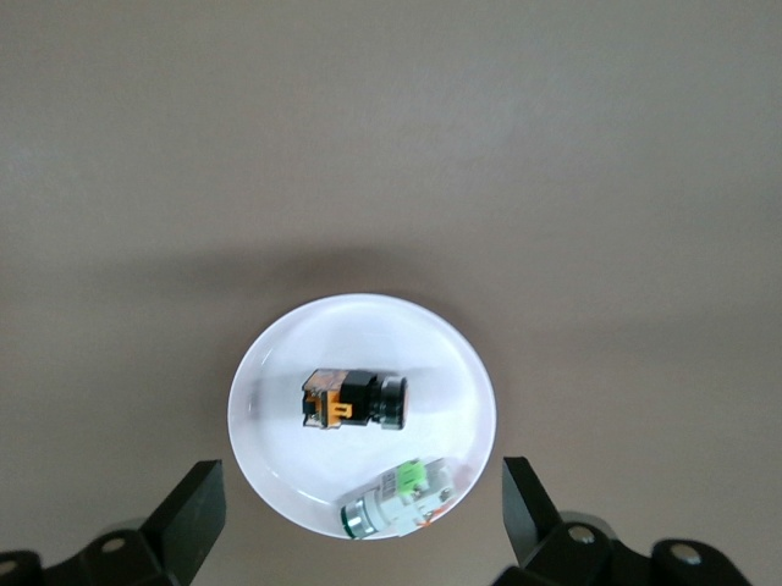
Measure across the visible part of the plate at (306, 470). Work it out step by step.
Actual size: about 18.3 cm
Edge pixels: (233, 445), (488, 377)
Size in the image = sqrt((488 - 233)^2 + (445 - 377)^2) = 264 px
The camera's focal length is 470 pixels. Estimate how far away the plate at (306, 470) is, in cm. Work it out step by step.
Depth = focal length * actual size / size in the image = 470 * 18.3 / 264 = 32.6 cm
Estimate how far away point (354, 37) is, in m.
0.290
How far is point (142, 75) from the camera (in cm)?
29.3
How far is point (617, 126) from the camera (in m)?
0.303
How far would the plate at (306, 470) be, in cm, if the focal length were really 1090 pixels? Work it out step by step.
Depth = focal length * actual size / size in the image = 1090 * 18.3 / 264 = 75.6 cm
